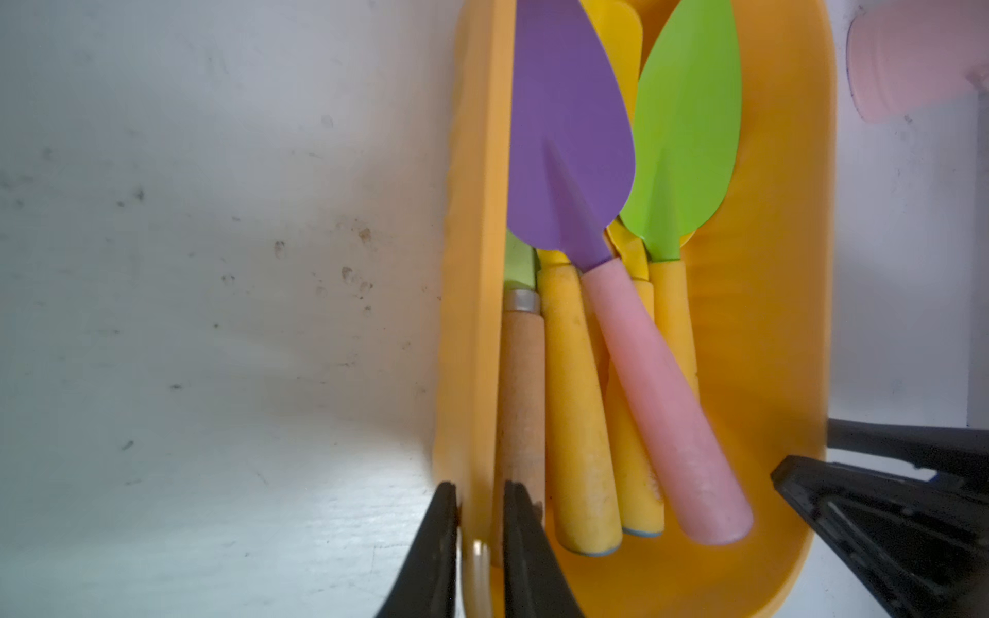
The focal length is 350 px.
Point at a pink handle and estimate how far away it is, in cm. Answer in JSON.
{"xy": [702, 490], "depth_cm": 12.9}
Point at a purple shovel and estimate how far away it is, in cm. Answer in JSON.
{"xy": [572, 164], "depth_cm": 13.6}
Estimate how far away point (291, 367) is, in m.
0.117
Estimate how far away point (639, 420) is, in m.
0.141
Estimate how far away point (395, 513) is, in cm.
13.2
